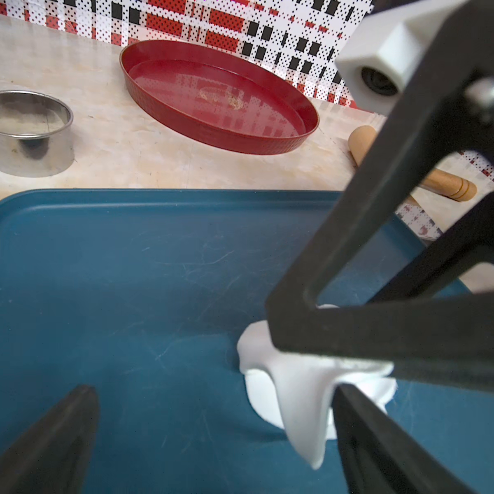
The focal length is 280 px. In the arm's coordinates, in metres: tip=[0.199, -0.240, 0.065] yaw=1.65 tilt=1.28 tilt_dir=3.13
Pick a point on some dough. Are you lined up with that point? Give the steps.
Dough: pixel (300, 402)
Spot straight below the gripper: (181, 440)
Offset right in the picture: about 0.036 m
Offset up in the picture: about 0.003 m
Picture right, in the arm's axes = (cos(yaw), sin(yaw)) = (cos(1.65), sin(1.65)) = (-0.079, 0.997)
Picture up, in the arm's axes = (-sin(yaw), cos(yaw)) = (-0.997, -0.079)
Move = offset right * picture right + offset up * picture up = 0.036 * (-0.079, 0.997) + 0.003 * (-0.997, -0.079) = (-0.006, 0.036) m
Goal = tip + move = (0.199, -0.240) + (-0.006, 0.036) = (0.193, -0.204) m
Length of the move = sqrt((-0.006)^2 + 0.036^2) = 0.036 m
Lined up (within 0.02 m)? 0.036 >= 0.02, so no
